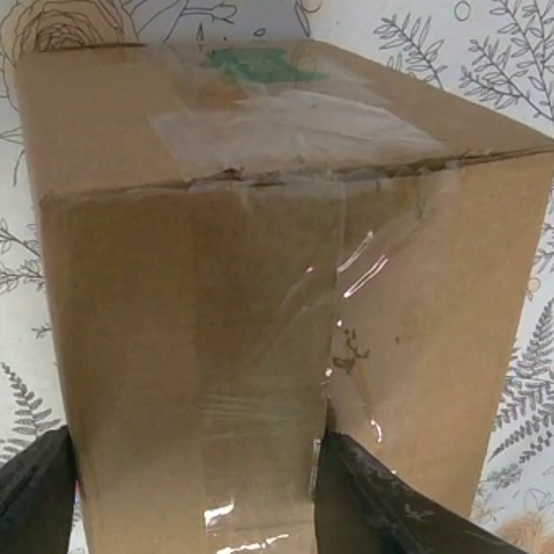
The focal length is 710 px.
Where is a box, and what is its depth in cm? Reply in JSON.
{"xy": [290, 203], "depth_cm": 11.4}
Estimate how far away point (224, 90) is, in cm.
16.0
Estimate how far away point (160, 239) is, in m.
0.110
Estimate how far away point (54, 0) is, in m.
0.196
